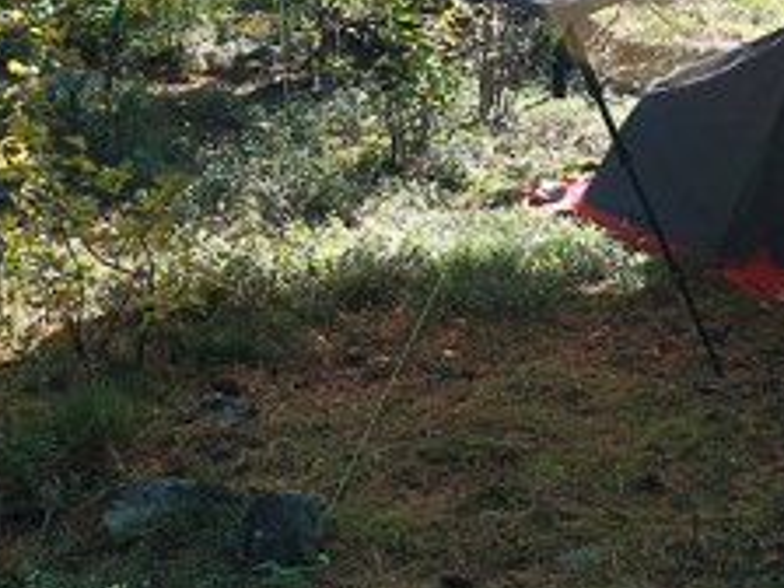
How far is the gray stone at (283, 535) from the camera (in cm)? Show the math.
Edge pixels: (239, 530), (326, 530)
Real size ≈ 30.3 cm
Size in pixels = 326 − 239 = 87 px
Focal length ≈ 1490 px
Distance = focal length × real size / size in pixels = 1490 × 30.3 / 87 = 518.9 cm
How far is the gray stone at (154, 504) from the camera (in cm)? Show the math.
Edge pixels: (105, 533), (194, 480)
Real size ≈ 37.3 cm
Size in pixels = √((194 − 105)² + (533 − 480)²) = 104 px
Distance = focal length × real size / size in pixels = 1490 × 37.3 / 104 = 534.4 cm
